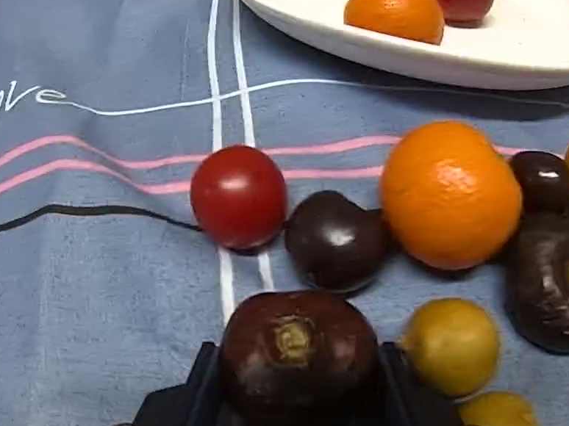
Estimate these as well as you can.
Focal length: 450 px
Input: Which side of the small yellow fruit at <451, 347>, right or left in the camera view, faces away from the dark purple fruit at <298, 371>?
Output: Right
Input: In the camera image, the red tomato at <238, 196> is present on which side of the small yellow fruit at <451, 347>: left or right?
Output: Left
